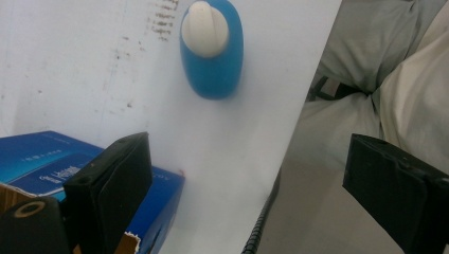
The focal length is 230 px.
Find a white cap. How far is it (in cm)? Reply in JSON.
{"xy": [204, 30], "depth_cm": 15.7}
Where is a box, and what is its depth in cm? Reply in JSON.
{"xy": [43, 156], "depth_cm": 29.9}
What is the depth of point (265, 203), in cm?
36.7
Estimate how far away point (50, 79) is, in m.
0.37
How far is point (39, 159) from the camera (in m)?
0.29
